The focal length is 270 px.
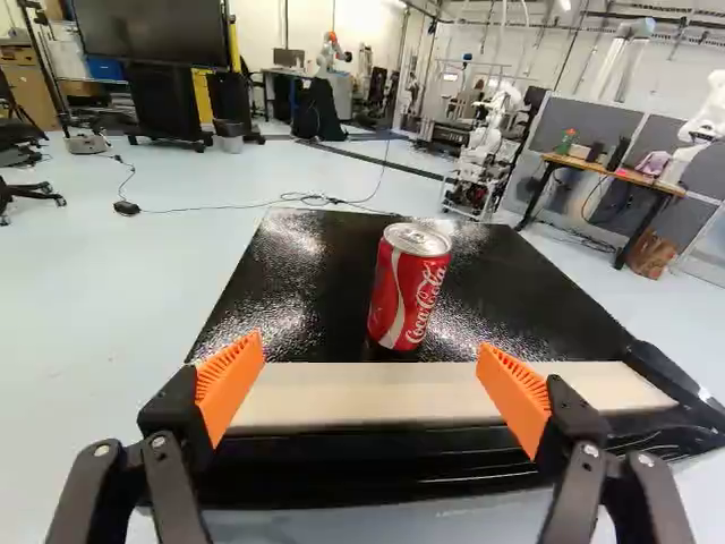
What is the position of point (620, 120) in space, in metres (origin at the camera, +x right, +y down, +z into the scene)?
(2.245, -1.472, 2.373)

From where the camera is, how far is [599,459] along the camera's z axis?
0.326 feet

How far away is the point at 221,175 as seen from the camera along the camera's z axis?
2.91m

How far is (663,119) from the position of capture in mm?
2193

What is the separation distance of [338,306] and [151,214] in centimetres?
239.3

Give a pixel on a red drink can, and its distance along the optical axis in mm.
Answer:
(408,290), 211 mm

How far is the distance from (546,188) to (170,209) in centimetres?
363.3

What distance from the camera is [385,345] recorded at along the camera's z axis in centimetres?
25.1

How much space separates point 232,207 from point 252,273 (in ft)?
7.45

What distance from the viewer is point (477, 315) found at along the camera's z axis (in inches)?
12.56

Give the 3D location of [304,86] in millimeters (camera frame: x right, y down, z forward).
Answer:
(-1357, -3991, 5461)

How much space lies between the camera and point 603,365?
0.884 feet

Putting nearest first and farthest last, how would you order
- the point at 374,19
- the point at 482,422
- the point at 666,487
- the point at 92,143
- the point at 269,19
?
the point at 666,487
the point at 482,422
the point at 92,143
the point at 269,19
the point at 374,19

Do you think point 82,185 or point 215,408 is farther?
point 82,185

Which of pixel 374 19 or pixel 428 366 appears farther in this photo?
pixel 374 19

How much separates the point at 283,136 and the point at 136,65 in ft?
7.56

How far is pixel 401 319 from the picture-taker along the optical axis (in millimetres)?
229

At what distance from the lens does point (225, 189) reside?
8.482 feet
